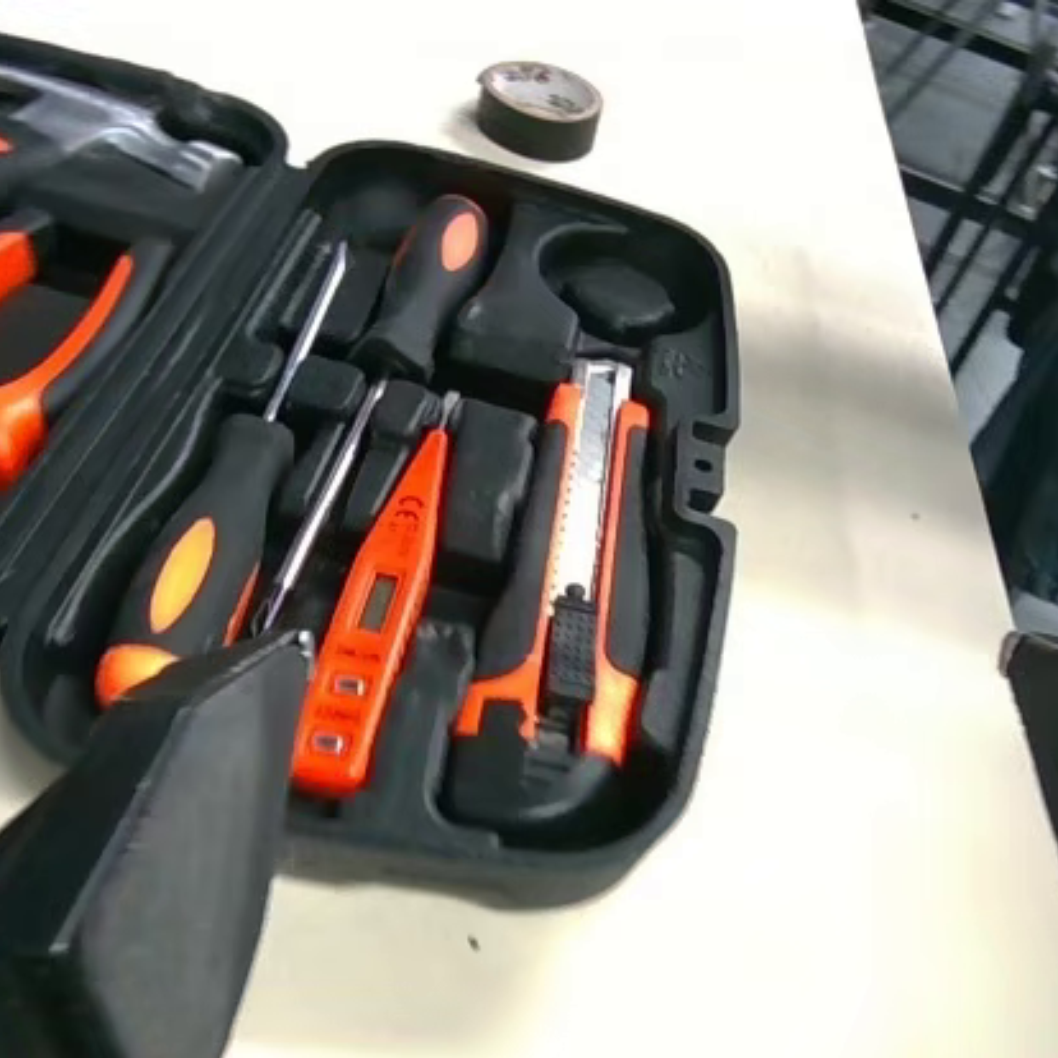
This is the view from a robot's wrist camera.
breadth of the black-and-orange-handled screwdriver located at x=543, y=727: 33 millimetres
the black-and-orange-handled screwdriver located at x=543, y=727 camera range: 216 millimetres
